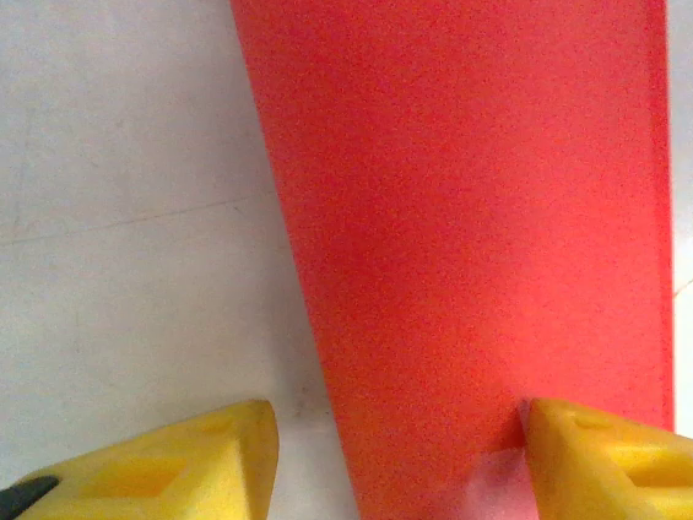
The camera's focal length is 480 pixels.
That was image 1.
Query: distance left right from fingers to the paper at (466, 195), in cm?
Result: 1.3 right
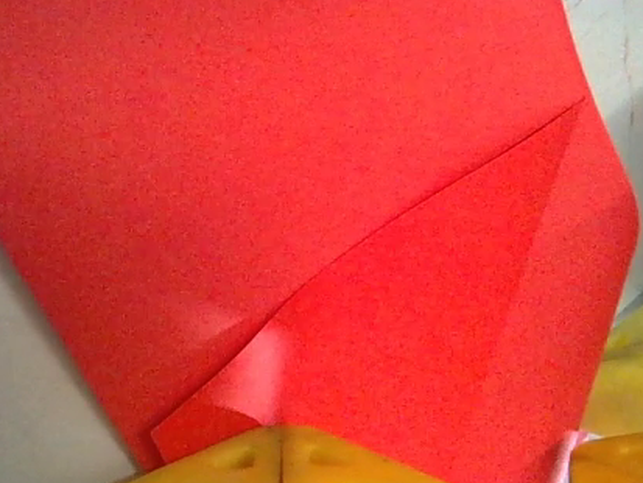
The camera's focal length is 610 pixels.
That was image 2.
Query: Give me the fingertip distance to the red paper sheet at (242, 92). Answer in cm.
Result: 5.5
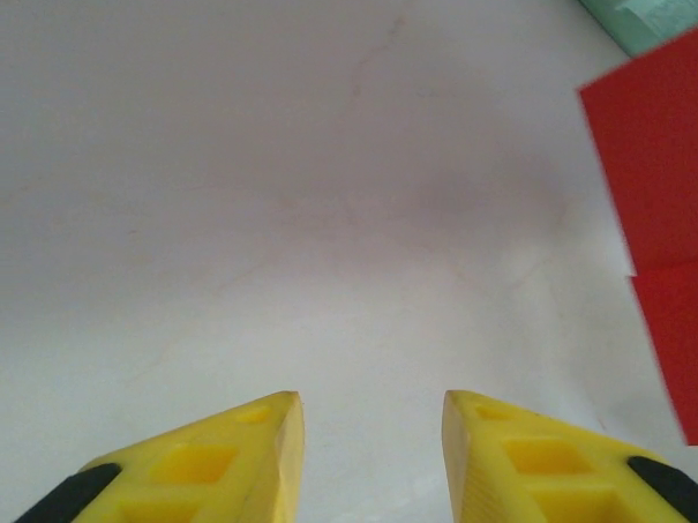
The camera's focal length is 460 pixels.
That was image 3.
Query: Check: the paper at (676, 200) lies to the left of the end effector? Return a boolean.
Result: false
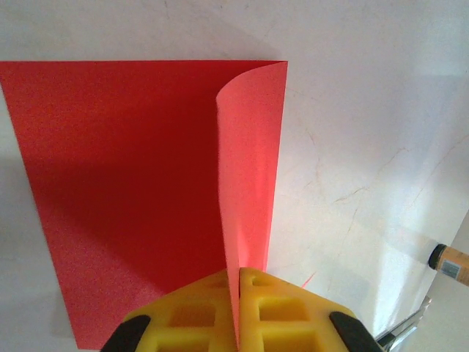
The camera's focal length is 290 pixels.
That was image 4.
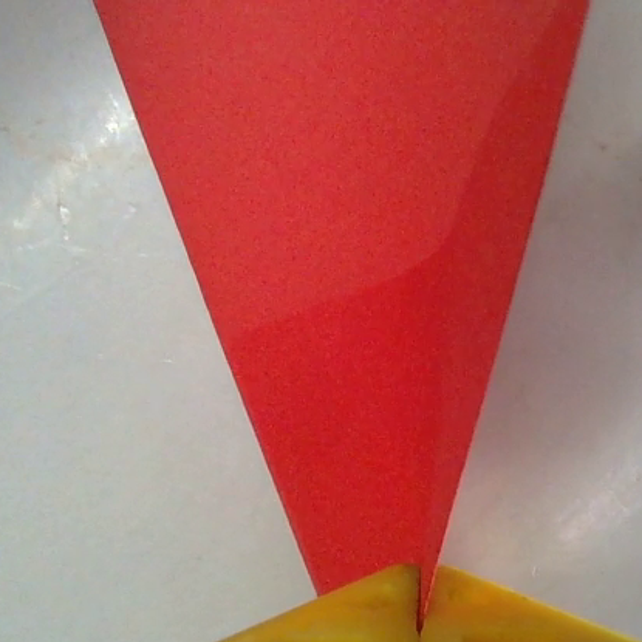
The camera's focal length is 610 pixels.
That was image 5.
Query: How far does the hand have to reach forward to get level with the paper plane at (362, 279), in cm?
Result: 3.3
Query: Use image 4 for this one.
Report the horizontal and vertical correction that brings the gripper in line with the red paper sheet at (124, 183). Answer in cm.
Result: 3.9 left, then 2.8 up
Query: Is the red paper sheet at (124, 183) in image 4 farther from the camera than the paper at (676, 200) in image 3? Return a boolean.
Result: false
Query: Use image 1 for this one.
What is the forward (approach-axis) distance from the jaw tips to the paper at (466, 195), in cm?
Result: 2.4
